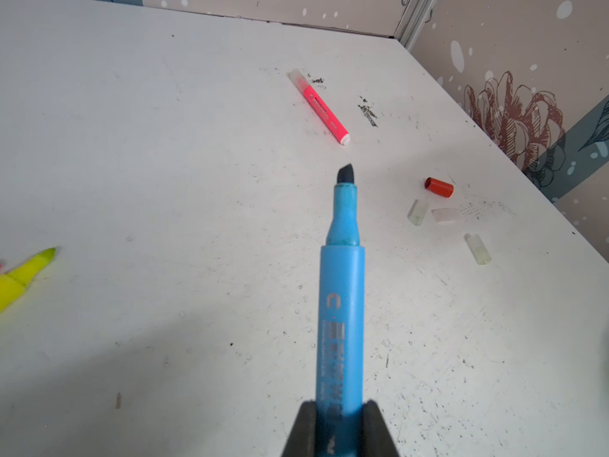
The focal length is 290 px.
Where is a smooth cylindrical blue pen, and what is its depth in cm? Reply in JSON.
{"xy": [342, 310], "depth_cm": 8.8}
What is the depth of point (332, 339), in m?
0.087
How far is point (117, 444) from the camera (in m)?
0.159
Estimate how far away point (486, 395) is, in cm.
27.0
